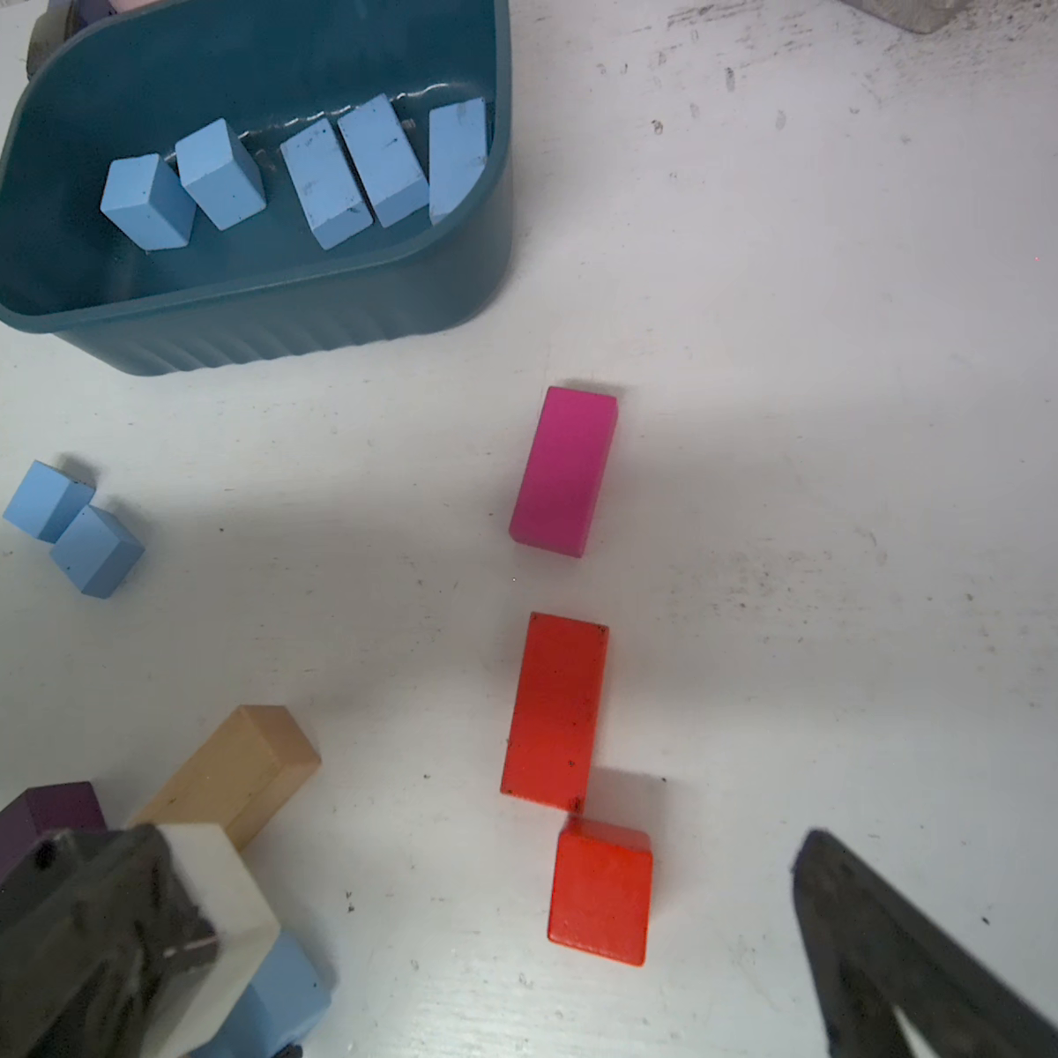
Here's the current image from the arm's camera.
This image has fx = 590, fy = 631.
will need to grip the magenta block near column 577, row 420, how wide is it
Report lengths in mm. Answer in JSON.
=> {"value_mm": 29}
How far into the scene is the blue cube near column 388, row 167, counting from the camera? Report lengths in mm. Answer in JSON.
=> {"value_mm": 291}
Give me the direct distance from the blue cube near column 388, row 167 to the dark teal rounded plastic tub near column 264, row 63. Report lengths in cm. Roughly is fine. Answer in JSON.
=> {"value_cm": 9}
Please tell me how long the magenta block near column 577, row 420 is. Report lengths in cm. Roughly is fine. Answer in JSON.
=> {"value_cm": 6}
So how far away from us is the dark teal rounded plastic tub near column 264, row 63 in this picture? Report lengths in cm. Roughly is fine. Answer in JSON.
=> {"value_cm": 31}
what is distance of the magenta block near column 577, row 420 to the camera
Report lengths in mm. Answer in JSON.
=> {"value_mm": 236}
